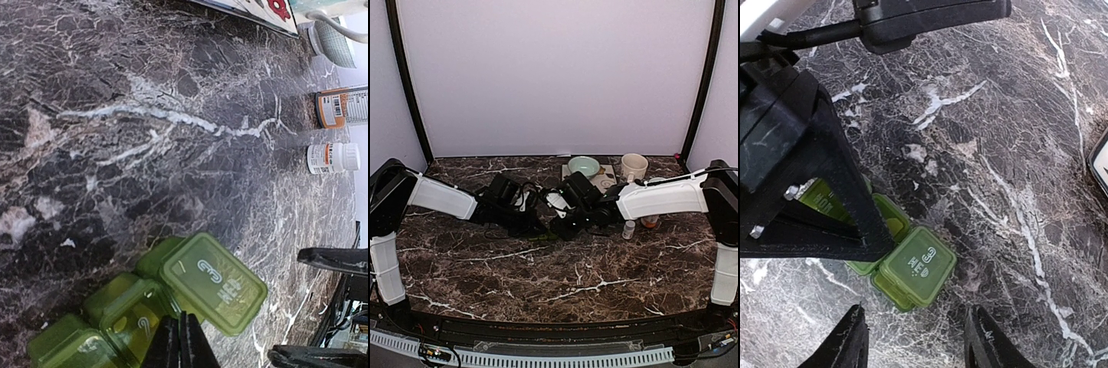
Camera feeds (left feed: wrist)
- How far does the green box seen at column 121, row 310 lie from the point of view of this shot? Tell me briefly.
- 82 millimeters or so.
- Are the camera and the surface at column 331, row 287 more than 600 millimeters apart?
- No
- How far from the camera would you say the surface at column 201, row 171 is? Tell me briefly.
- Around 147 millimeters.
- Please tell me the depth of the surface at column 116, row 320 as seen from the camera. Answer in a sentence.
- The camera is 79 millimeters from the surface at column 116, row 320.
